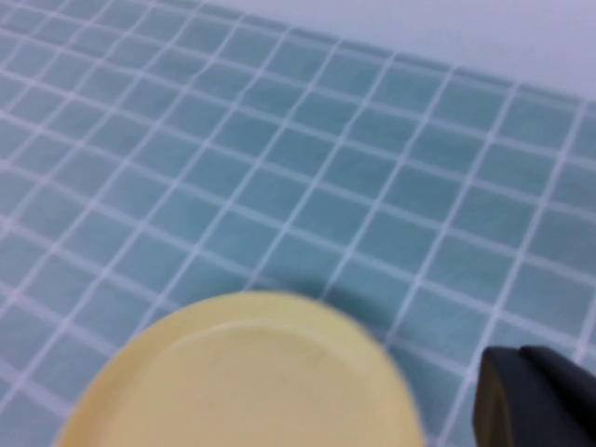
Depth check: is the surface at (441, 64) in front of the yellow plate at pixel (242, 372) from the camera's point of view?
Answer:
nope
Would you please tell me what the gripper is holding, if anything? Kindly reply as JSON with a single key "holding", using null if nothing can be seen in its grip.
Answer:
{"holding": null}
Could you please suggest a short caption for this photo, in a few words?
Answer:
Pale yellow plate on a grid-patterned surface
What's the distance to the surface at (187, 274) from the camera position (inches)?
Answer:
14.3 inches
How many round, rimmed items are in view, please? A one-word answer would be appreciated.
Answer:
One
